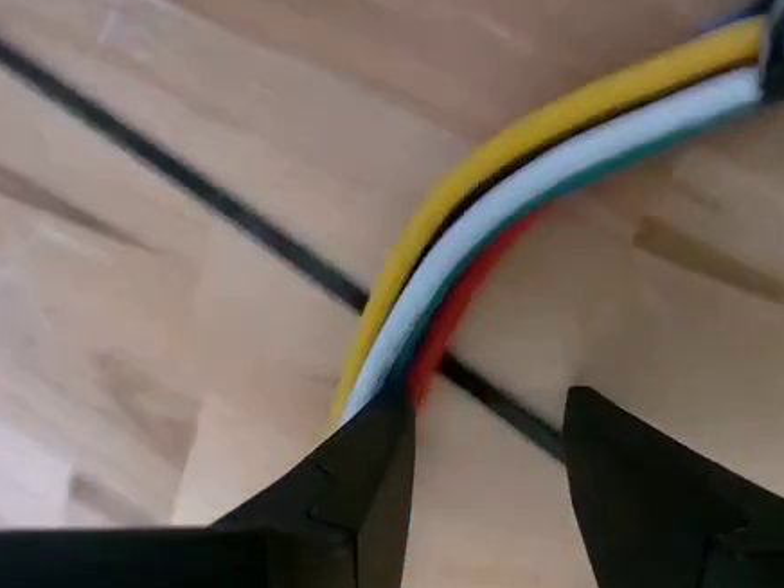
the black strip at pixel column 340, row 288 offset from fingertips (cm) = 3.0 left, 2.3 up and 0.8 forward
